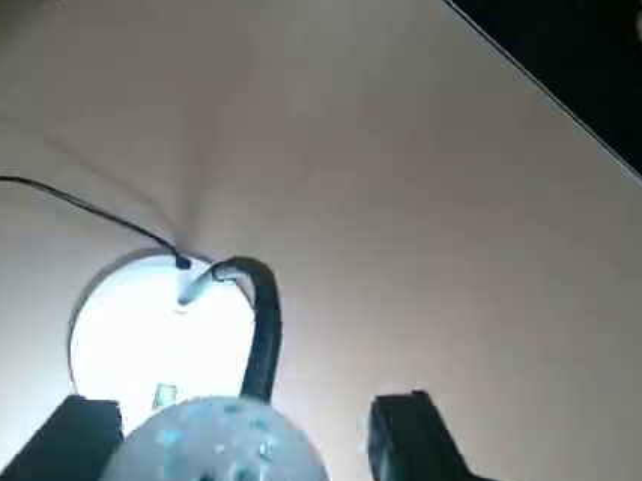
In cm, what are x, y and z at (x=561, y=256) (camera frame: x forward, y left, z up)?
(59.6, -24.0, -1.5)

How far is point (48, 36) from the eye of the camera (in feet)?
1.510

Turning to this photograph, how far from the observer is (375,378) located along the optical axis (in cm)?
49.4

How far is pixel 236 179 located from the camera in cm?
49.1

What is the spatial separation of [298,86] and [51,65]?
0.699ft

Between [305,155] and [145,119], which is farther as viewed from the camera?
[305,155]

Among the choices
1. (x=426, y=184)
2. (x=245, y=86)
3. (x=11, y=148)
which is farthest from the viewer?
(x=426, y=184)

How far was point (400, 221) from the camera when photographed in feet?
1.768

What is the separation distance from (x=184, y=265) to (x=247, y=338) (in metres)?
0.077

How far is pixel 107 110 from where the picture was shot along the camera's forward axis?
0.465 metres

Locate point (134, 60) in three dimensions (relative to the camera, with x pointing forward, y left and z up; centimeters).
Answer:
(48.3, 15.9, 15.4)

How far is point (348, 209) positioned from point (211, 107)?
0.150m

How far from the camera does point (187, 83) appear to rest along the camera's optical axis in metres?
0.495

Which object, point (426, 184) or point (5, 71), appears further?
point (426, 184)

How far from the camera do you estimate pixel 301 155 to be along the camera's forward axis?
0.519m

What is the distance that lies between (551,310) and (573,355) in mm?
47

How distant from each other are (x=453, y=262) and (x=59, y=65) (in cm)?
38.5

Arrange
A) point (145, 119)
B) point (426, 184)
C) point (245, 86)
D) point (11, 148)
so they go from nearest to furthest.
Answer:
point (11, 148) → point (145, 119) → point (245, 86) → point (426, 184)

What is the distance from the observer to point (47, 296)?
0.417m

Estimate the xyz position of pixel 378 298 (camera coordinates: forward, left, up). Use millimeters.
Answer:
(512, -49, -50)

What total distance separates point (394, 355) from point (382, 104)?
237mm

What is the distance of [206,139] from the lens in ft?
1.609

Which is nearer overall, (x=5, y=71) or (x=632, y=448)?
(x=5, y=71)
